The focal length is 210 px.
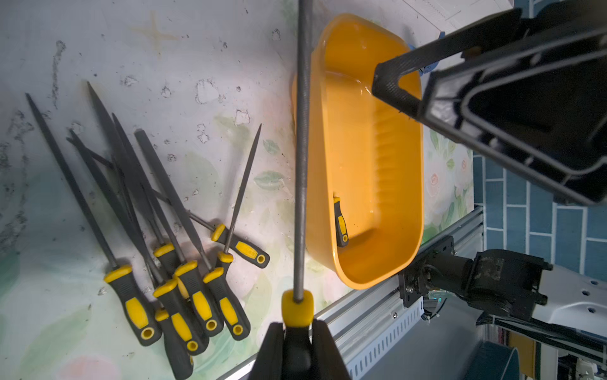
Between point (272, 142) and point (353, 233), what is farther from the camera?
point (353, 233)

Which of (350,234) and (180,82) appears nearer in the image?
(180,82)

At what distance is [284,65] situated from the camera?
22.5 centimetres

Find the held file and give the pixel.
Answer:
(302, 165)

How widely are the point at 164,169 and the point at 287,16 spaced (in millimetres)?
192

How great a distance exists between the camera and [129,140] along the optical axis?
0.525 ft

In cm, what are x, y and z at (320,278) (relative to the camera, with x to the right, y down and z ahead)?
(2.8, 9.5, 26.9)

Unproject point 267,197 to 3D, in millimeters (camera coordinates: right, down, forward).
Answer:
(-32, -1, 224)

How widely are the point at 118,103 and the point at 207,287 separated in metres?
0.147

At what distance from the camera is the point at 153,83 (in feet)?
0.542

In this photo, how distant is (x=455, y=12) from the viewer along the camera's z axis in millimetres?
373

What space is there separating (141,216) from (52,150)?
6.3cm

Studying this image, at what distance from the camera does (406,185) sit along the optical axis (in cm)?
28.0

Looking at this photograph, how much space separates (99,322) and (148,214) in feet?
0.262

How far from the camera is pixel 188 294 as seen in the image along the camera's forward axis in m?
0.168

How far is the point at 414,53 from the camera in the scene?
0.132 metres

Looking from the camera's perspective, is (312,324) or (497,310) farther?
(497,310)

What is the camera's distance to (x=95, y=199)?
5.97 inches
